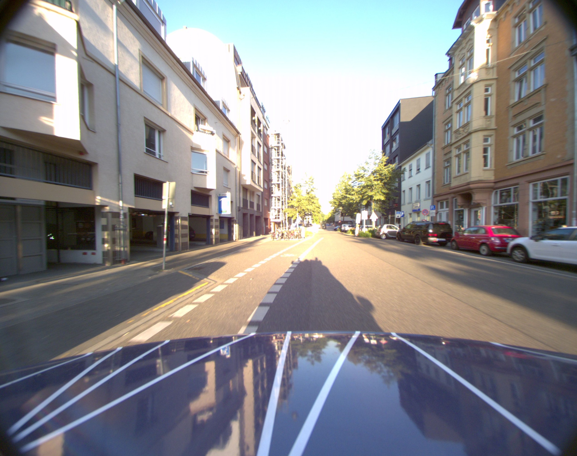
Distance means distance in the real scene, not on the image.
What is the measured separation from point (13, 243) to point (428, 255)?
16.3 m

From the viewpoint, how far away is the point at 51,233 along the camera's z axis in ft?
27.5

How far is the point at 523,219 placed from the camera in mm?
12140

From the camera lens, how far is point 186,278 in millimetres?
6740

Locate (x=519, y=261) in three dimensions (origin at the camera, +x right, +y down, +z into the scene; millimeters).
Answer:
(8980, 1208, 7909)

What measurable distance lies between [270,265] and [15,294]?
22.8ft

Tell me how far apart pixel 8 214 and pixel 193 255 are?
636 centimetres

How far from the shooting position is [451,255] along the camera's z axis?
425 inches

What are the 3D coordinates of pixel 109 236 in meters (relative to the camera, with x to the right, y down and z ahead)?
(-6.81, 0.22, 7.65)

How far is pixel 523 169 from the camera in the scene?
12.1m

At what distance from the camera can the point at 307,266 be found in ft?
27.7

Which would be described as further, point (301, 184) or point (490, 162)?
point (301, 184)

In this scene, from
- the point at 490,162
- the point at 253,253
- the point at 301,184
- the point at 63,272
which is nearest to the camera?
the point at 63,272

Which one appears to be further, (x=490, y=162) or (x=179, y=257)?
(x=490, y=162)

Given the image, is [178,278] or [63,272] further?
[63,272]

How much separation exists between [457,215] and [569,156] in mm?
9032

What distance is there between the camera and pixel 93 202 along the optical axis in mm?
7262

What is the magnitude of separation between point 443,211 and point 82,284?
2608 cm

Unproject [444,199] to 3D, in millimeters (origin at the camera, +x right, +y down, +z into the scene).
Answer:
(15071, -2961, 19701)

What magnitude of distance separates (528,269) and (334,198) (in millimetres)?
42455

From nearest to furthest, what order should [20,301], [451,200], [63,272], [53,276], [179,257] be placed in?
[20,301]
[53,276]
[63,272]
[179,257]
[451,200]

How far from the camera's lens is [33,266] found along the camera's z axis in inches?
262

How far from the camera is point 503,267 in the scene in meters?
7.84
